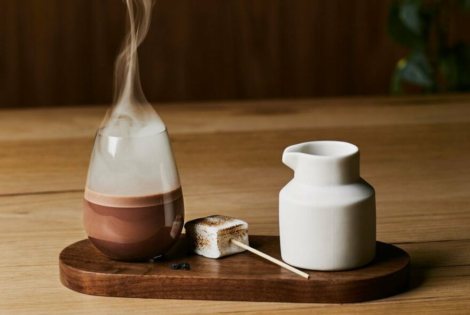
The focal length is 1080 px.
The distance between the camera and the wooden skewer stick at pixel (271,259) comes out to 35.9 inches.
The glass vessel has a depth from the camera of 35.7 inches.
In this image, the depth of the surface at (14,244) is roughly 41.0 inches.
